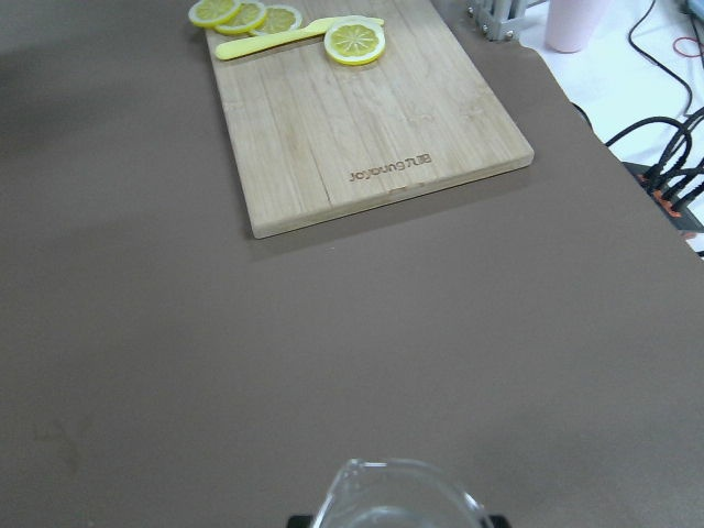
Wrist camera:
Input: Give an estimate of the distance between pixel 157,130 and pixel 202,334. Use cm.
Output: Around 22.3 cm.
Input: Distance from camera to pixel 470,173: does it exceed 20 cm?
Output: Yes.
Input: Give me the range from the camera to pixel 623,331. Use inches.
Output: Around 13.8 in.
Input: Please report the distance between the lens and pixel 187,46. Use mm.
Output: Around 545 mm.
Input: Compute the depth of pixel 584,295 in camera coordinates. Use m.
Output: Around 0.366 m.
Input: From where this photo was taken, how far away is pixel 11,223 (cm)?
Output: Around 42.4 cm.
